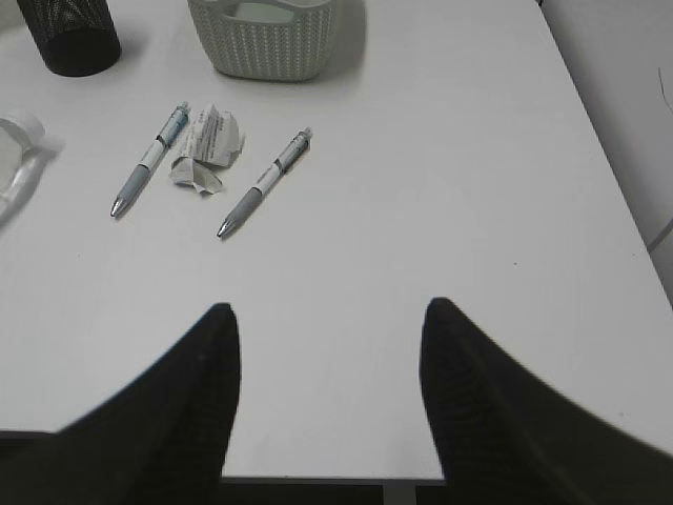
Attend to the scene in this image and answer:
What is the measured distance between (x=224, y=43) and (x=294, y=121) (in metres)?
0.100

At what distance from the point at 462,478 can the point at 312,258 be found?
32.0 cm

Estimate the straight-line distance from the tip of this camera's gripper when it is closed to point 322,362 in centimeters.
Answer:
24.5

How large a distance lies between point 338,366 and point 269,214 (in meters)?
0.146

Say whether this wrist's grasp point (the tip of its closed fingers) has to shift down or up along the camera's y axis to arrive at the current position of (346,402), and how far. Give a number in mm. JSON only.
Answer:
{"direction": "down", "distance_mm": 86}

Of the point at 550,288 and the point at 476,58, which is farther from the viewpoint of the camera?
the point at 476,58

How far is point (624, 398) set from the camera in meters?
0.353

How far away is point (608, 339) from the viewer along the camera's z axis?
0.379 metres

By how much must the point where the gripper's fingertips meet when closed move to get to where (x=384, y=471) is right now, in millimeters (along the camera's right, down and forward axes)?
(29, 120, 196)

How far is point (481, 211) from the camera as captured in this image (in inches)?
17.58

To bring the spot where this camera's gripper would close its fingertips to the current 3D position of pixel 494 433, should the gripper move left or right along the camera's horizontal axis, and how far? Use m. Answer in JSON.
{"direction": "right", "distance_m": 0.024}

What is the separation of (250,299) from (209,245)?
61mm

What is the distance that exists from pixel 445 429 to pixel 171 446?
5.5cm

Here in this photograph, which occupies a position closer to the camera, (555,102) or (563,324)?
(563,324)

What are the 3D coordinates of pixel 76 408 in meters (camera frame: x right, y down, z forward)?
(-0.168, 0.112, 0.332)

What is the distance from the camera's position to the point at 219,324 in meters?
0.104

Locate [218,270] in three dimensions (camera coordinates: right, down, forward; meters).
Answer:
(-0.093, 0.029, 0.398)

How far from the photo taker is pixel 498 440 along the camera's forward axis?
7.4cm

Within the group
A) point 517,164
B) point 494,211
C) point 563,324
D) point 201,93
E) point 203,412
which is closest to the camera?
point 203,412

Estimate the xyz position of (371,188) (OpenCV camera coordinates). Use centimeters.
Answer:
(2.9, -4.0, 45.8)

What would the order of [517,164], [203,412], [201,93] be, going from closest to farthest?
[203,412] → [517,164] → [201,93]

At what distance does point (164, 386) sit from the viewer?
8.3 cm

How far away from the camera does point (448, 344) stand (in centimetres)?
9.9

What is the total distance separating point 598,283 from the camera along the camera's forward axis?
408 mm

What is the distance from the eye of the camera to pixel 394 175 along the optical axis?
46.9cm

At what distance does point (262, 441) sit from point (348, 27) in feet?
1.551
